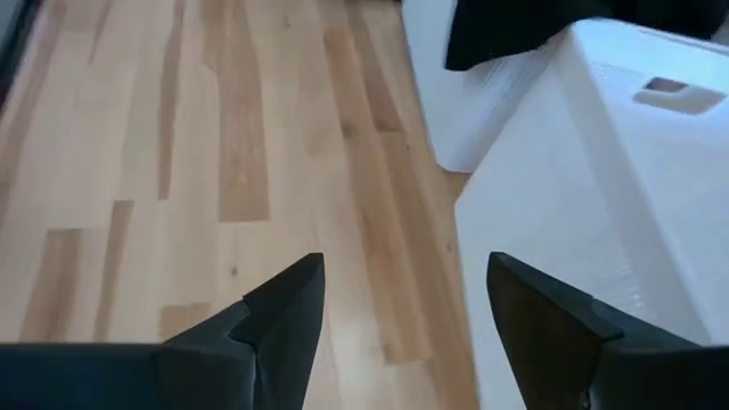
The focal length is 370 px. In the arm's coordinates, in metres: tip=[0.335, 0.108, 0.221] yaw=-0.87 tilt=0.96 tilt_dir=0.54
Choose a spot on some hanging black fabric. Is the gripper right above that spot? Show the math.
Hanging black fabric: pixel (514, 27)
Going straight down, the gripper lands at: (319, 383)
Offset right in the picture ≈ 0.105 m
Offset up in the picture ≈ 0.216 m
Picture right, in the arm's axes = (cos(yaw), sin(yaw)) = (cos(-0.87), sin(-0.87)) = (0.645, -0.764)
Picture up, in the arm's axes = (-sin(yaw), cos(yaw)) = (0.764, 0.645)
Move = offset right * picture right + offset up * picture up = 0.105 * (0.645, -0.764) + 0.216 * (0.764, 0.645) = (0.233, 0.059) m
Target = tip + move = (0.335, 0.108) + (0.233, 0.059) = (0.568, 0.167) m
Length of the move = sqrt(0.233^2 + 0.059^2) = 0.240 m
Lined up (within 0.02 m)? 0.240 >= 0.02, so no
